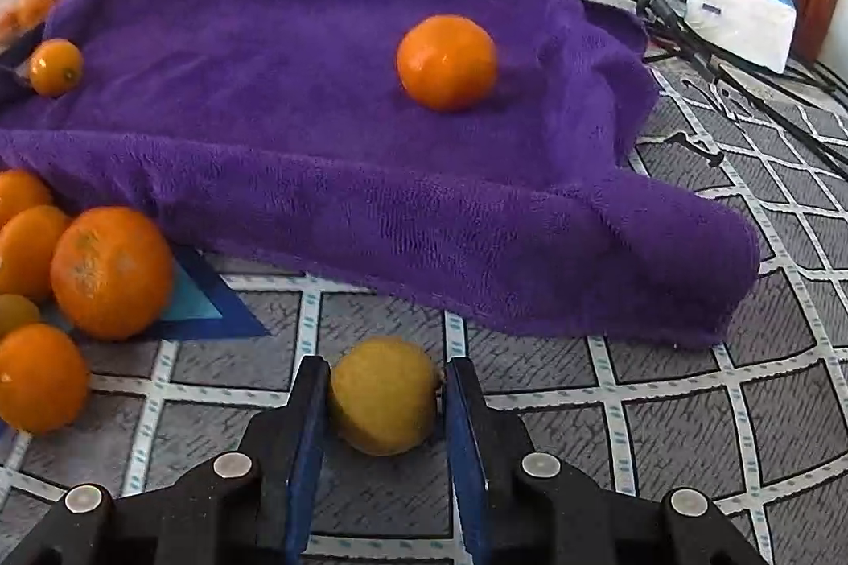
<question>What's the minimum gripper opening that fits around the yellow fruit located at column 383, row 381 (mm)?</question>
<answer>The yellow fruit located at column 383, row 381: about 23 mm.</answer>
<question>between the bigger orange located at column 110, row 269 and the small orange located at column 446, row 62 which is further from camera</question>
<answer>I'd go with the small orange.</answer>
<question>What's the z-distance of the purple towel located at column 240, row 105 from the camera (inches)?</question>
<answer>Maybe 8.3 in.</answer>
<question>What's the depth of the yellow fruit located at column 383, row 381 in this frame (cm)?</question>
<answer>It's about 10.4 cm away.</answer>
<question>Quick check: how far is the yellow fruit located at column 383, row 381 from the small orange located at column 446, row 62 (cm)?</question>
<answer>Just about 13.1 cm.</answer>
